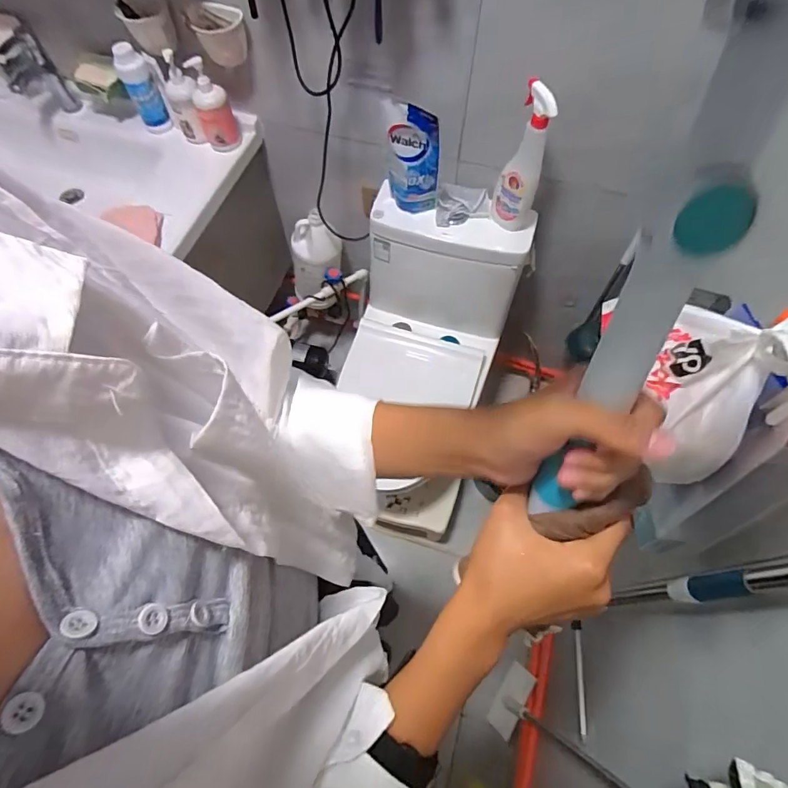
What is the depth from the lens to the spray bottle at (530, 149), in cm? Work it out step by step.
Edge pixels: (546, 86), (502, 228)
Physical size across the view ≈ 31.1 cm
Size in the image = √((546 − 502)² + (228 − 86)²) = 149 px
Focal length ≈ 460 px
Depth = focal length × physical size / size in the image = 460 × 31.1 / 149 = 96.0 cm
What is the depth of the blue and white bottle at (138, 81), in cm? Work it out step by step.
Edge pixels: (118, 42), (166, 131)
Physical size across the view ≈ 23.8 cm
Size in the image = √((166 − 118)² + (131 − 42)²) = 101 px
Depth = focal length × physical size / size in the image = 460 × 23.8 / 101 = 108.4 cm
